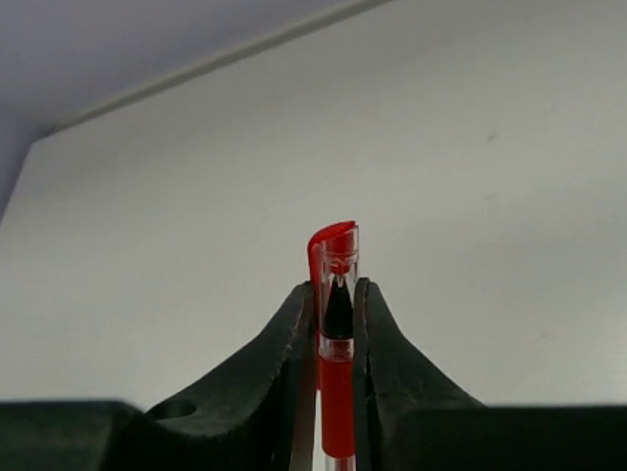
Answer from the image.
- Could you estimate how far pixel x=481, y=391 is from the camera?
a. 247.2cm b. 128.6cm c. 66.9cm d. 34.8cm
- d
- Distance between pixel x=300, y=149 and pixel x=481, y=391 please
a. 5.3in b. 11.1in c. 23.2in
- b
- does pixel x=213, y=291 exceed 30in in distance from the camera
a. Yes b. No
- b
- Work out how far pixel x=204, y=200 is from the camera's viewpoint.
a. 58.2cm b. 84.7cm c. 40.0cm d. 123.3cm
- a
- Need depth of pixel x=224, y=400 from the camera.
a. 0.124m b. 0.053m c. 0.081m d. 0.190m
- c
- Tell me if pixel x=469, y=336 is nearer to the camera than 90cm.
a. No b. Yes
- b
